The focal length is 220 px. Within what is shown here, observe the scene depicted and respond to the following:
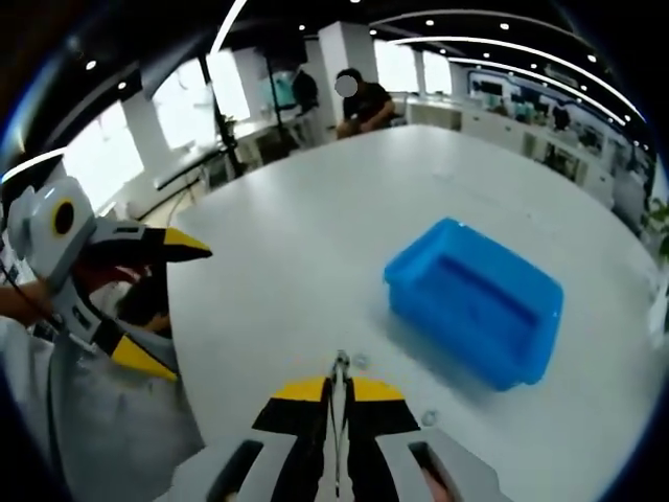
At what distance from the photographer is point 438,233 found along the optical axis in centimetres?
23.3

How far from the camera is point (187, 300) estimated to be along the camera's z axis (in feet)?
0.903

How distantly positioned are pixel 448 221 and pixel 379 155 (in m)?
0.423

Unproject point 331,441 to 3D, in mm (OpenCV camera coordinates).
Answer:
(-5, 144, 142)

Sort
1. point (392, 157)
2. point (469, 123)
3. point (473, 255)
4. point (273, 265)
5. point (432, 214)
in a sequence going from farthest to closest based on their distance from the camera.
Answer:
point (469, 123)
point (392, 157)
point (432, 214)
point (273, 265)
point (473, 255)

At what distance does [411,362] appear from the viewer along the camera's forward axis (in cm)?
18.2

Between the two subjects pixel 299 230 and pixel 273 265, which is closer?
pixel 273 265

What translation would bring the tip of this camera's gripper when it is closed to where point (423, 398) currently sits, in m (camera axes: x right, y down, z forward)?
(0.070, 0.052, 0.031)

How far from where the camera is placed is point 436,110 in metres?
2.301

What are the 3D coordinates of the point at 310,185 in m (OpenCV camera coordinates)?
(-0.059, -0.181, 0.466)

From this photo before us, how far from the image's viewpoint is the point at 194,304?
26.7cm

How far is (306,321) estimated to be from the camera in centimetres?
23.0

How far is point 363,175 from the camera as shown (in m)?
0.469

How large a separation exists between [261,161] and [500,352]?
9.268ft

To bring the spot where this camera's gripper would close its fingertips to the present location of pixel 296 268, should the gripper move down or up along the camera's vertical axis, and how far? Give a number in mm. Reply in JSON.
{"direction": "up", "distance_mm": 61}

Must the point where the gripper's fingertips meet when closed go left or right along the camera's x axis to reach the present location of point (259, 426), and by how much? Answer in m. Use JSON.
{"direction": "left", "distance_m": 0.029}

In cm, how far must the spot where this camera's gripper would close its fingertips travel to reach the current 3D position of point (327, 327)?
9.7

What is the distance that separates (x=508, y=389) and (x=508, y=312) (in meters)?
0.092

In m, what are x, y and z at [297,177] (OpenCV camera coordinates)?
(-0.100, -0.226, 0.516)

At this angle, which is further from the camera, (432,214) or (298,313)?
(432,214)

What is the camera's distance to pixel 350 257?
0.288 m

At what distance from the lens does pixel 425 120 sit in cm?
246.2

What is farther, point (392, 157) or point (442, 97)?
point (442, 97)

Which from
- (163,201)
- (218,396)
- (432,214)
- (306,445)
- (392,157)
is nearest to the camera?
(306,445)

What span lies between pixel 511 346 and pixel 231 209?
1.820 ft

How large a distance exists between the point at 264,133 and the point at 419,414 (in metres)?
2.174

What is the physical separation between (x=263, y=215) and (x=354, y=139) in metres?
0.537
